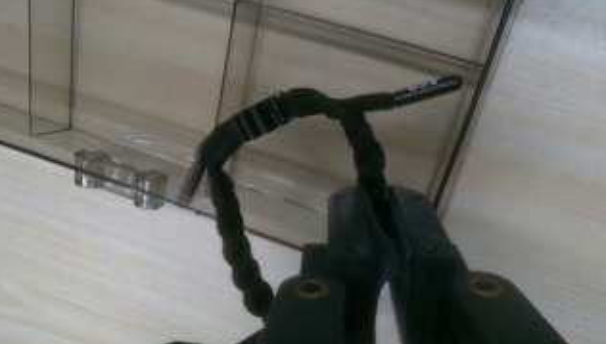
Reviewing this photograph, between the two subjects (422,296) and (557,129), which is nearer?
(422,296)

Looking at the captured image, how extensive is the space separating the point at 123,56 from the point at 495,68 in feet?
0.43

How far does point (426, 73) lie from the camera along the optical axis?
5.21 inches

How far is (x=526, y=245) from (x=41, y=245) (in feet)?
0.67

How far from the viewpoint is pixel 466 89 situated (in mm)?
129

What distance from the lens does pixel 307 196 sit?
15.4cm

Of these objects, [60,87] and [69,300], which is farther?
[69,300]

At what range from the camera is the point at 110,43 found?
0.16 metres

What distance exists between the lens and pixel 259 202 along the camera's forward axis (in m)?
0.16

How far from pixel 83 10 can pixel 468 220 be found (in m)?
0.16

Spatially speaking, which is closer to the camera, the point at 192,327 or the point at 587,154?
the point at 587,154

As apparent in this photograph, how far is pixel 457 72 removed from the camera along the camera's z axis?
0.425ft

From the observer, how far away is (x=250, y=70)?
149mm

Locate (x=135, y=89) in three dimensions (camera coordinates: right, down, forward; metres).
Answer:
(-0.063, -0.031, 0.164)

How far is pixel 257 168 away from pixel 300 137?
0.067 ft

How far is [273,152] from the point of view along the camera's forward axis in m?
0.15

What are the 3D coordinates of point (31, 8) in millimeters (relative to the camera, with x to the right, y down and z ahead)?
(-103, -62, 170)
